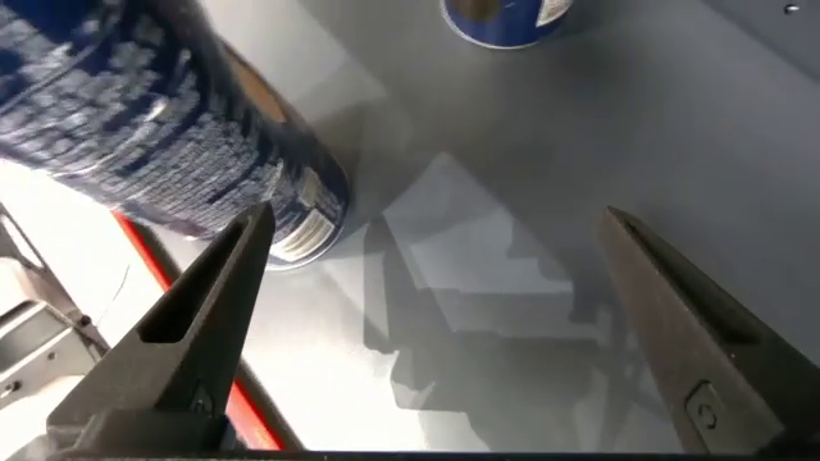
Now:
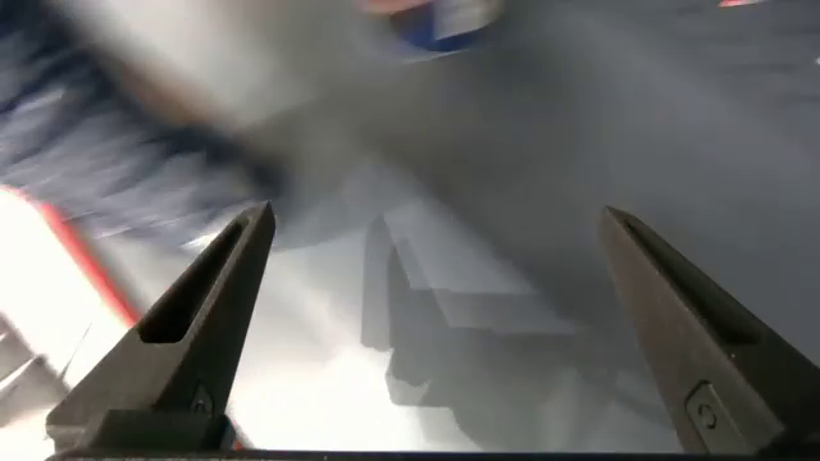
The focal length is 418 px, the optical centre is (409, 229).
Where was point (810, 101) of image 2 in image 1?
out of view
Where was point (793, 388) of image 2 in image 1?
on the gripper
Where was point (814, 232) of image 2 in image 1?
out of view
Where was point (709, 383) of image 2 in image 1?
on the gripper
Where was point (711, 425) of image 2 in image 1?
on the gripper
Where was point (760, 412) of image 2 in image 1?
on the gripper
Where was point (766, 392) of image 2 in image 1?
on the gripper
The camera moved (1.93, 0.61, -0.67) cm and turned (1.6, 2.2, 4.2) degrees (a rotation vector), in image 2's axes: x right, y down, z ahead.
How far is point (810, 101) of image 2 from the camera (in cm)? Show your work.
In image 1: out of view, so can't triangulate
Estimated depth ≈ 20.9 cm
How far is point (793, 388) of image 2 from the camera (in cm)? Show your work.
In image 1: it moves with the camera, so can't triangulate
Estimated depth ≈ 6.7 cm
